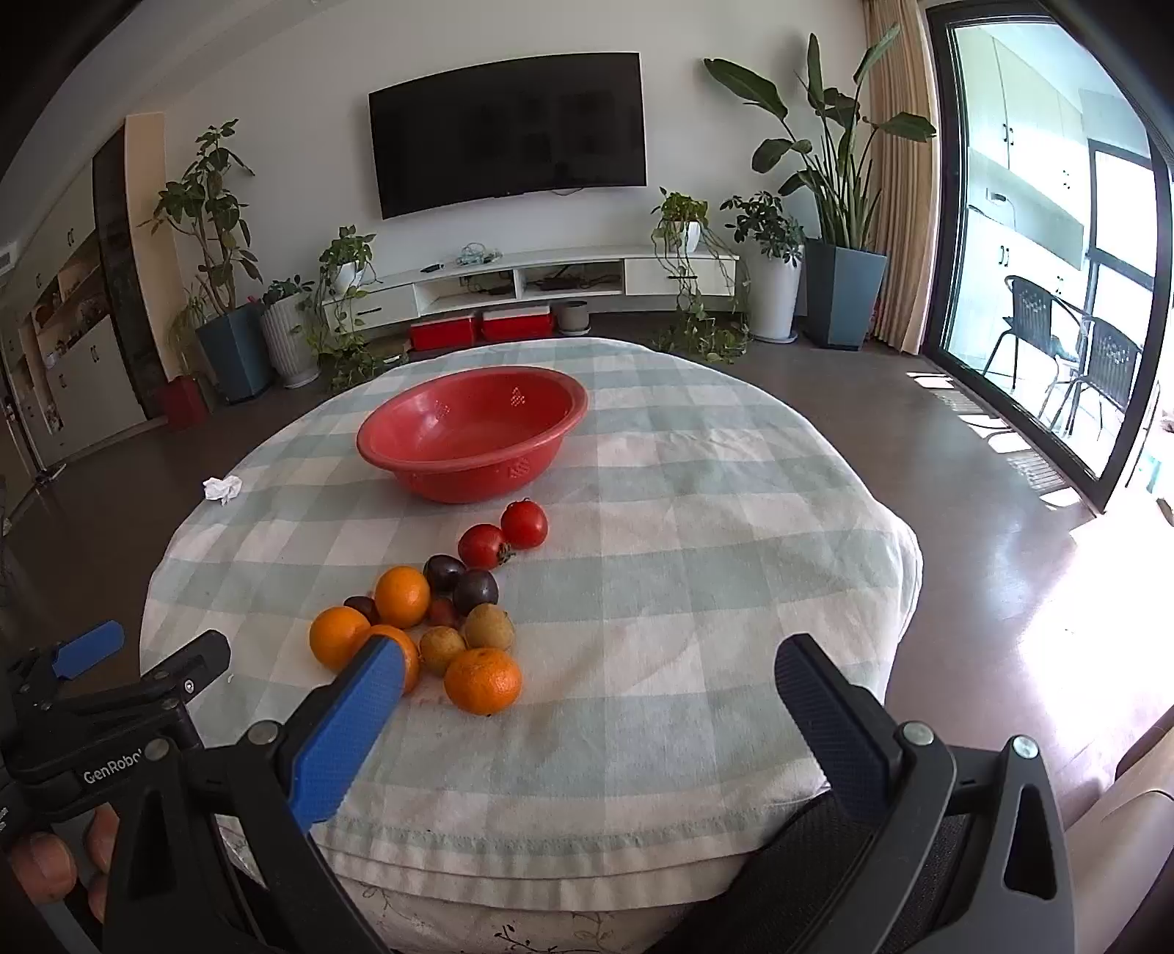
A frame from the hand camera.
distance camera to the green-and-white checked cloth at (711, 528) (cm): 31.8
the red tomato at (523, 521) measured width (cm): 3.2
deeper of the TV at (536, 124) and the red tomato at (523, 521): TV
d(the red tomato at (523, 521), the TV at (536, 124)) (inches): 89.8
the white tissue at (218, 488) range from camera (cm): 36.8
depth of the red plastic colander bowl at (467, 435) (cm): 42.8
